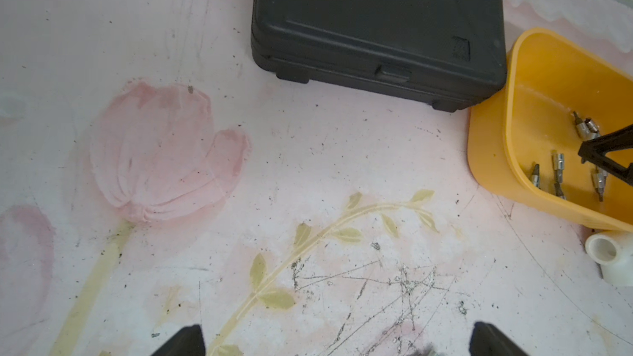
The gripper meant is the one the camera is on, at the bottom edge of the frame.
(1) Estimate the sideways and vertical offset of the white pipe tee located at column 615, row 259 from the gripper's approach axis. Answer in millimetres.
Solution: Right 311 millimetres / down 129 millimetres
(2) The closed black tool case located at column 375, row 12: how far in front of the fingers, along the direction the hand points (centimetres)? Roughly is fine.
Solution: 20 centimetres
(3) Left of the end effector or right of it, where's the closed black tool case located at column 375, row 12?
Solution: Right
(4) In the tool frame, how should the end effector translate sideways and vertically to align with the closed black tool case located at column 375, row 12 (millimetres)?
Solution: Right 31 millimetres / up 98 millimetres
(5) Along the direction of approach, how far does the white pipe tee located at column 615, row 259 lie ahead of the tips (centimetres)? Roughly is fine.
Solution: 18 centimetres
